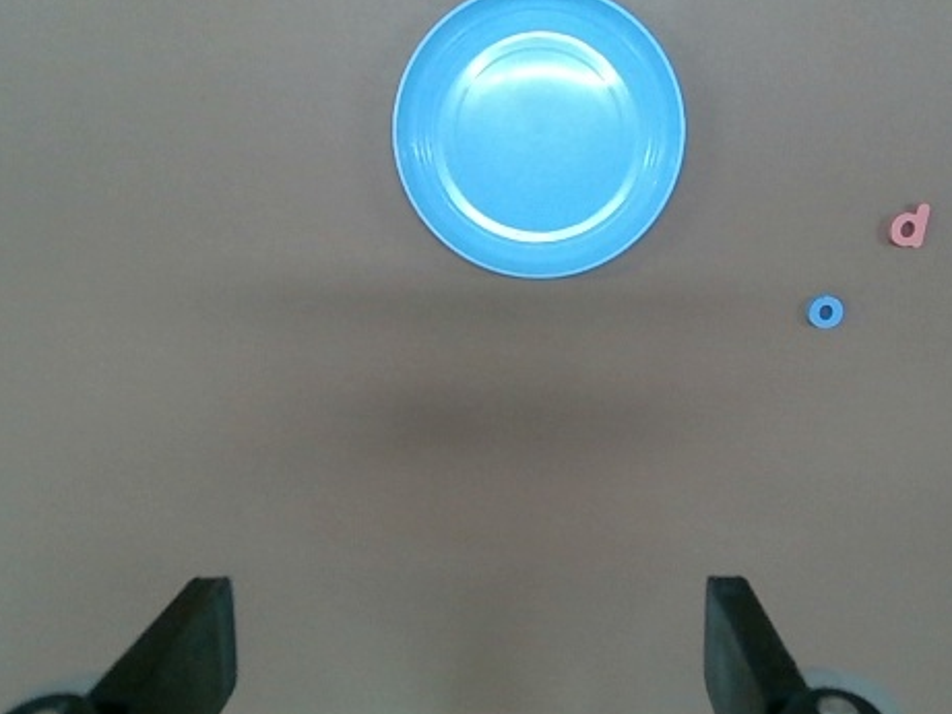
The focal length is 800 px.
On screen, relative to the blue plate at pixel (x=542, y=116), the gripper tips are lower.
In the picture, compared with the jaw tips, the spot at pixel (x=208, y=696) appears lower.
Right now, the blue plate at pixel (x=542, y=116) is 44 cm from the gripper tips.
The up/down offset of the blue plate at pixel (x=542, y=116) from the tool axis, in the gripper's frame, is 15 cm up.
